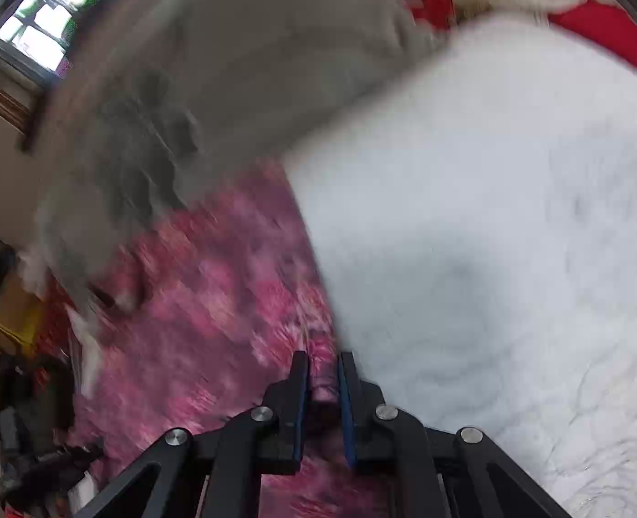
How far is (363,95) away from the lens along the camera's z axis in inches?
8.14

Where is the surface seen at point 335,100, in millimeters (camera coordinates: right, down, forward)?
(14, -133, 207)

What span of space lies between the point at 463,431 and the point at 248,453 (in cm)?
5.9

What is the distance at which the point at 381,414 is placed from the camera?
0.071 meters

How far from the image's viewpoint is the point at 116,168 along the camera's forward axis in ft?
0.717

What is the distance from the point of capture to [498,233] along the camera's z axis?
10.4 cm

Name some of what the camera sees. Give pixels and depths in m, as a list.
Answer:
- grey blanket [223, 89]: 0.190 m
- floral garment [205, 312]: 0.176 m
- white bedcover [519, 271]: 0.091 m

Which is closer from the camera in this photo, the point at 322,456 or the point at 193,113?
the point at 322,456

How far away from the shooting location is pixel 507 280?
0.093 metres

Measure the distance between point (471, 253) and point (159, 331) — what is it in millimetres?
225

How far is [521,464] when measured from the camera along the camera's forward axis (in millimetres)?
56

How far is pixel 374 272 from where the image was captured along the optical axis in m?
0.131

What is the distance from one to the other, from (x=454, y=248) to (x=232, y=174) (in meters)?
0.193

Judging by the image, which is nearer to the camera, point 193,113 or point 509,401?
point 509,401

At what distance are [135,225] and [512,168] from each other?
320 millimetres

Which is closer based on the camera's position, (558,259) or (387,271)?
(558,259)

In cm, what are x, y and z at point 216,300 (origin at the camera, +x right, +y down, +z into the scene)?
(-6.7, 2.7, 17.4)

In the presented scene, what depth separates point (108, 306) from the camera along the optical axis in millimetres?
257
